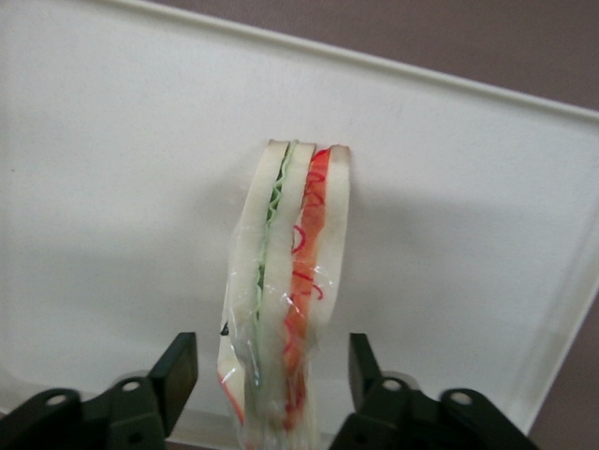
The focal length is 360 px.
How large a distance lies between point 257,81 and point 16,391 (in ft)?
0.863

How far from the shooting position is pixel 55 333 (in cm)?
23.9

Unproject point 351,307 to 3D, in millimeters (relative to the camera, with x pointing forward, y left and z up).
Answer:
(235, -32, -50)

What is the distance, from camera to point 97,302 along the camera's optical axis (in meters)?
0.233

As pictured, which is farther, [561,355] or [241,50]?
[561,355]

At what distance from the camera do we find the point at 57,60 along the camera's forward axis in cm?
19.2

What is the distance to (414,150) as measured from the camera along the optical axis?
0.678 feet

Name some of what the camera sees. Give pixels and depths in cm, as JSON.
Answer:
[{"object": "tray", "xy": [112, 187], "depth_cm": 21.2}, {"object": "sandwich", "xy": [291, 281], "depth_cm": 14.0}]

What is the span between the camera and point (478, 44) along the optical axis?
0.627ft

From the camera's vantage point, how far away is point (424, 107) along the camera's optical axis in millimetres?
200

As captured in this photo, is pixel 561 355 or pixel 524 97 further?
pixel 561 355

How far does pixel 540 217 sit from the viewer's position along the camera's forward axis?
21.8 centimetres

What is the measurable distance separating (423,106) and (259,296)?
140 millimetres

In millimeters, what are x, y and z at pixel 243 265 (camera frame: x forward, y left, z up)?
(143, 23, -14)

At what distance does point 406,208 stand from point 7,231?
24.1 centimetres

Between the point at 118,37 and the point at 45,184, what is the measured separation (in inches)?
3.71

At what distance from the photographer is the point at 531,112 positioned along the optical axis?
20.1cm

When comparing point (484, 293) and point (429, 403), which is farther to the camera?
point (484, 293)
